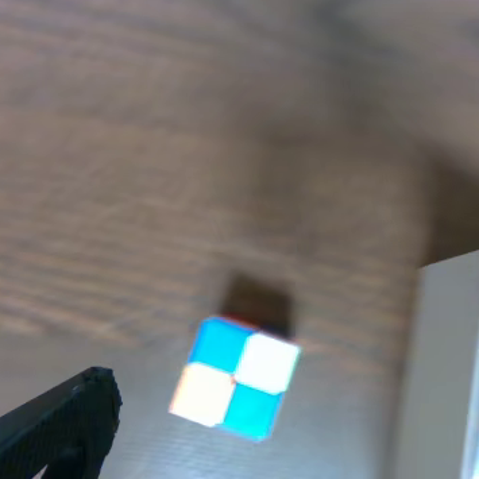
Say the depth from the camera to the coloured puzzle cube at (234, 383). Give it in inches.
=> 9 in
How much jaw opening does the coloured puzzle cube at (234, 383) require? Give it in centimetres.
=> 5 cm
